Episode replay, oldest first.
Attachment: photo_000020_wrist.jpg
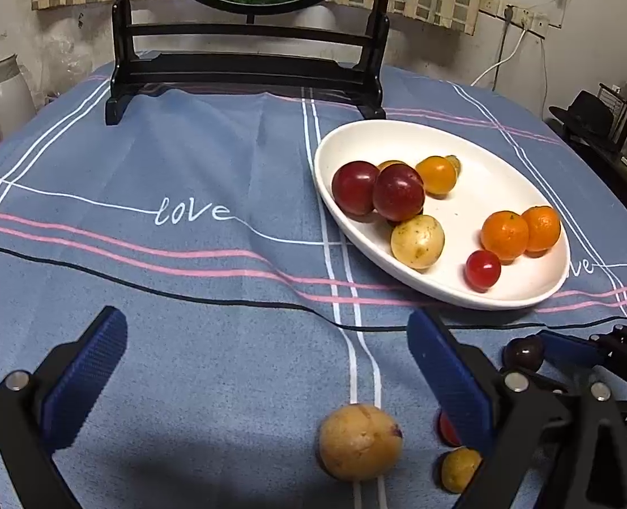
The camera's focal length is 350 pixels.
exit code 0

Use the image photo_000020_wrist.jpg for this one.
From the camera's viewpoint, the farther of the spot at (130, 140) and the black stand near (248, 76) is the black stand near (248, 76).
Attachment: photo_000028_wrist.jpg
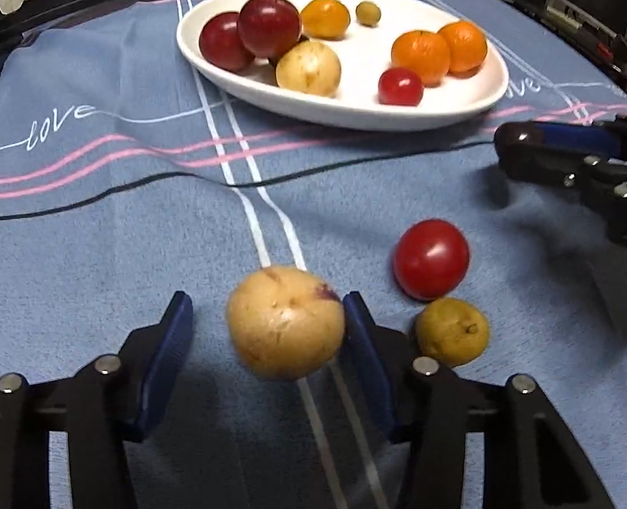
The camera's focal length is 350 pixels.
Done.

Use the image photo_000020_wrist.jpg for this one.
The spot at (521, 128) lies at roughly 49 cm from the camera.
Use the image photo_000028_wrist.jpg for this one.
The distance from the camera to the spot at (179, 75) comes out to 21 cm.
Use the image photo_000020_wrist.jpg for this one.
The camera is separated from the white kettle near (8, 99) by 54 cm.
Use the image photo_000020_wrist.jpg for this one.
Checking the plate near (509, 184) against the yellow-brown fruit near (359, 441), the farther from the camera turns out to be the plate.
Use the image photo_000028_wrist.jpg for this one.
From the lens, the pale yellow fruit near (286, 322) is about 10 cm away.
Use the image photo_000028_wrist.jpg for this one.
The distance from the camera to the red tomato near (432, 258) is 13 cm.
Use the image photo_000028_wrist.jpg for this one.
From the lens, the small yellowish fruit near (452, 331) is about 11 cm away.
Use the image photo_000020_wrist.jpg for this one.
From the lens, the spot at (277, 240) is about 26 cm away.
